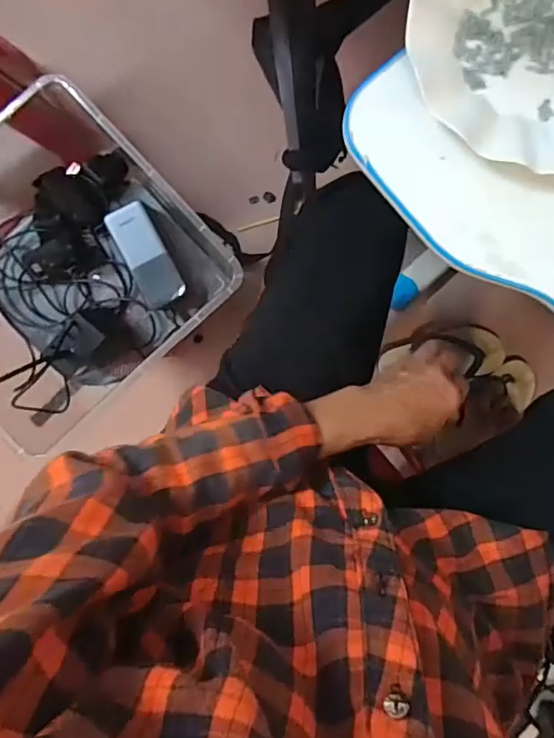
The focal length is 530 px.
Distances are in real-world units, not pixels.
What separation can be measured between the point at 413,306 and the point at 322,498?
67.1cm

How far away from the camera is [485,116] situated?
354mm

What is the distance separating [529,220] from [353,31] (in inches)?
11.84

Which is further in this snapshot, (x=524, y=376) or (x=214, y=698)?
(x=524, y=376)

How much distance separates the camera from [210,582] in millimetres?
372

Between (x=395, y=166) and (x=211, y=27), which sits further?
(x=211, y=27)

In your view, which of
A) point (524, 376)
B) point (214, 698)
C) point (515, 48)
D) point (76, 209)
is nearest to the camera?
point (214, 698)

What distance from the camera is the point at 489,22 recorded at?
34.8cm

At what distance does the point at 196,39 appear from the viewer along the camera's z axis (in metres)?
1.098

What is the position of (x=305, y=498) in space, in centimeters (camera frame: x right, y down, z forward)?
(2.5, 10.1, 43.3)

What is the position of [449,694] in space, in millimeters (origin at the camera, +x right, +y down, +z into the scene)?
(94, 173, 294)

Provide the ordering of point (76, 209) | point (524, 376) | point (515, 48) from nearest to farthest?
1. point (515, 48)
2. point (76, 209)
3. point (524, 376)

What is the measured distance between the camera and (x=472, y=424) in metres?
1.009

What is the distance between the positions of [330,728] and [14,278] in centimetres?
65.6

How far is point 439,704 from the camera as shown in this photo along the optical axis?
28.8 centimetres

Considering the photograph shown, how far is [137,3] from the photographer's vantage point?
3.562ft

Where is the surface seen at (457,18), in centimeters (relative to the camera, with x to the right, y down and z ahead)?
(13.2, -25.6, 34.8)

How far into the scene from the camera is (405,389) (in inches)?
18.39

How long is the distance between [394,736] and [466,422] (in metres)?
0.836

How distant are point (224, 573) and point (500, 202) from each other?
0.330m

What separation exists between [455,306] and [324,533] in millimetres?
729

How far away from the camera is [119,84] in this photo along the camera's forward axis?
108.4cm
